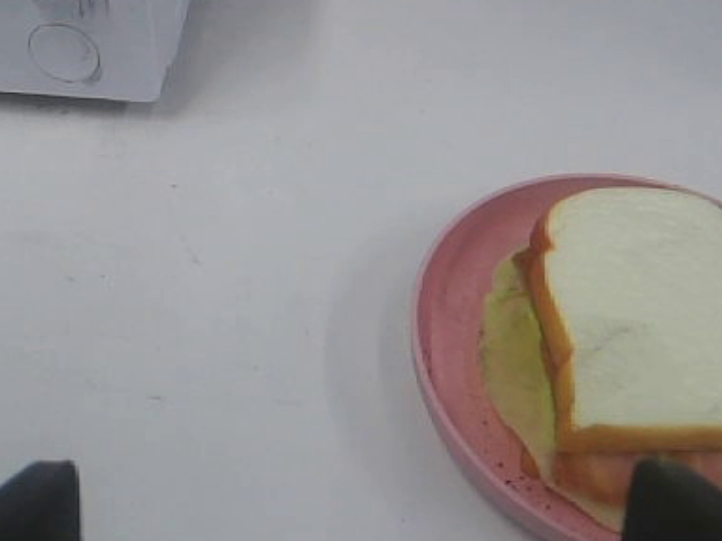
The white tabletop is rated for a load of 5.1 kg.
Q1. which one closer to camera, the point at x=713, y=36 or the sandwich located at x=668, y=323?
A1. Should be the sandwich located at x=668, y=323.

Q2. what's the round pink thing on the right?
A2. It's a pink plate or shallow dish.

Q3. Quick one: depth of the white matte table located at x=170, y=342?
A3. Looks like 43.6 centimetres.

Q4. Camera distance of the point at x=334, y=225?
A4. Depth: 49.2 centimetres.

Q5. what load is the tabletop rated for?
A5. 5.1 kg

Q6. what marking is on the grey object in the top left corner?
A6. It has a thin circular outline on its face.

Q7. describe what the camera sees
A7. A sandwich sits on a pink plate on a white surface, with part of a grey object at the top left and dark gripper tips at the bottom corners.

